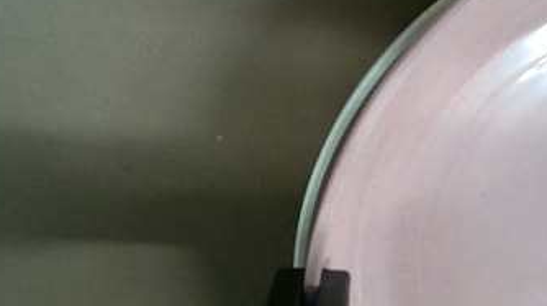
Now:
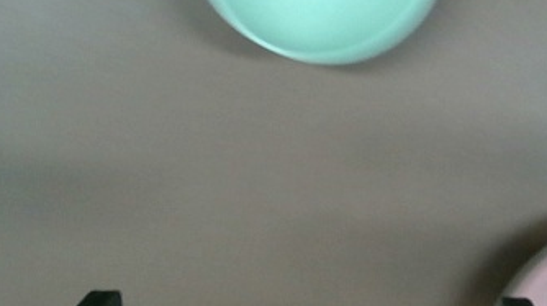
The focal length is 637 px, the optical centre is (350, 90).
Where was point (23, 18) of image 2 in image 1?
out of view
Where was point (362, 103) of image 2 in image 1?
out of view
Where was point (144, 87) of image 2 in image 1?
out of view
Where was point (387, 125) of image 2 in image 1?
out of view
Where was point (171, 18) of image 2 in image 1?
out of view
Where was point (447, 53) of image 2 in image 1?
out of view
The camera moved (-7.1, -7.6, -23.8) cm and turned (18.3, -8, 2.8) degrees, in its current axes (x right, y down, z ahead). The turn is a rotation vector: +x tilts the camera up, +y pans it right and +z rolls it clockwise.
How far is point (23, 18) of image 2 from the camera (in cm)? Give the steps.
Same point in image 1: out of view, so can't triangulate
Estimated depth ≈ 37.6 cm
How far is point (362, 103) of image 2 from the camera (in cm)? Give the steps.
Same point in image 1: out of view, so can't triangulate
Estimated depth ≈ 40.1 cm
